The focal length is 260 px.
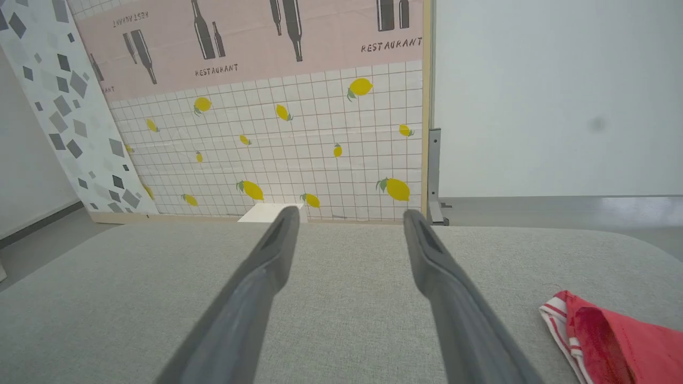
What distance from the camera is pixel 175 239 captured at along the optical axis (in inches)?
19.76

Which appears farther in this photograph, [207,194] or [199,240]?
[207,194]

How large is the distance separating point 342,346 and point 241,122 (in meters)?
0.913

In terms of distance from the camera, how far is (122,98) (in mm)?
1054

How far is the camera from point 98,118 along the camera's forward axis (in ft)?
3.706

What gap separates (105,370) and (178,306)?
9.0 cm

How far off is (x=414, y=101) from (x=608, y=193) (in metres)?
0.860

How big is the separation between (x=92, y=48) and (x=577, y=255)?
5.251ft

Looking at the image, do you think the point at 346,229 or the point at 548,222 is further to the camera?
the point at 548,222

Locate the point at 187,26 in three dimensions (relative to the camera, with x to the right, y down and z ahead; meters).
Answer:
(-0.527, -0.560, 0.872)

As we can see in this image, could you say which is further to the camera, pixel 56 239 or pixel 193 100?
pixel 56 239

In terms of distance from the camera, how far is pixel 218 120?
1002 millimetres

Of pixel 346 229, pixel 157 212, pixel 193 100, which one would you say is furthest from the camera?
pixel 157 212

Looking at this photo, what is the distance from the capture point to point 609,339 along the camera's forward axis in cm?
20.5

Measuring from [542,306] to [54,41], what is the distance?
1.760 meters

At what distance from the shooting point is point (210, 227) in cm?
54.0

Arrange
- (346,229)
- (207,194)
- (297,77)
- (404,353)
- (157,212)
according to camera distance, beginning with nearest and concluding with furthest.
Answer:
(404,353)
(346,229)
(297,77)
(207,194)
(157,212)

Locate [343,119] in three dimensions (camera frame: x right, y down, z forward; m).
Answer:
(0.007, -0.243, 0.895)

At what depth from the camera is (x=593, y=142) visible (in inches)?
35.87

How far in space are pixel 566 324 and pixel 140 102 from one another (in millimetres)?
1395

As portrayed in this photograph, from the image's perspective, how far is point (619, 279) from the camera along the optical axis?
0.984ft

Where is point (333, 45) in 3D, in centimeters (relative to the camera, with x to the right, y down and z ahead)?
(-2.5, -45.0, 80.7)

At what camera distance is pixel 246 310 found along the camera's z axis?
6.8 cm
